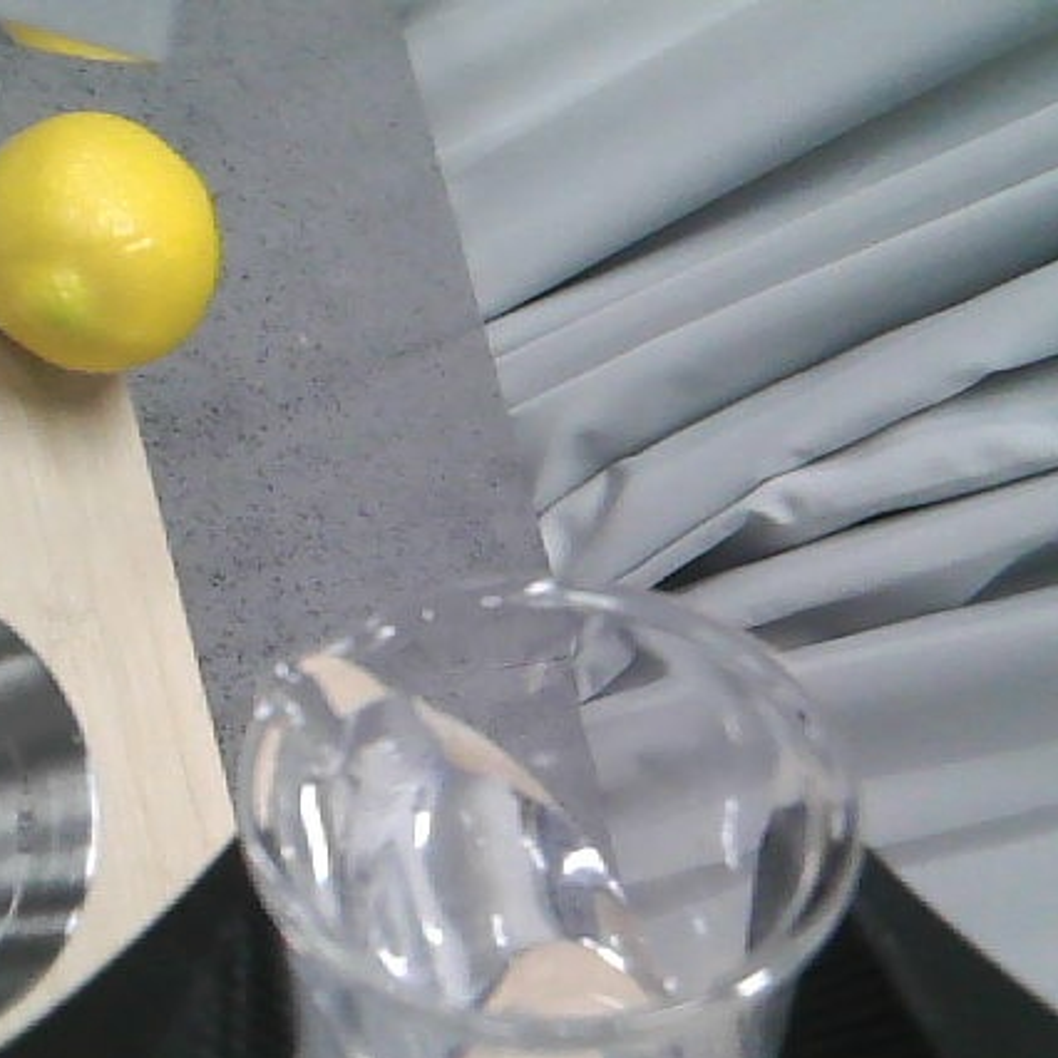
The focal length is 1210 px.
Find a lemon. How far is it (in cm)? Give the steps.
Position in the image: (88, 224)
Edges: (4, 332), (179, 156)
Size in pixels = sqrt((179 - 4)**2 + (332 - 156)**2) = 248 px
Physical size ~ 6.8 cm
Distance from the camera = focal length * physical size / size in pixels = 1210 * 6.8 / 248 = 33.2 cm
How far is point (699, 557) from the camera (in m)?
0.650
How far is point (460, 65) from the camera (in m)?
0.735
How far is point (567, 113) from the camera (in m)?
0.696
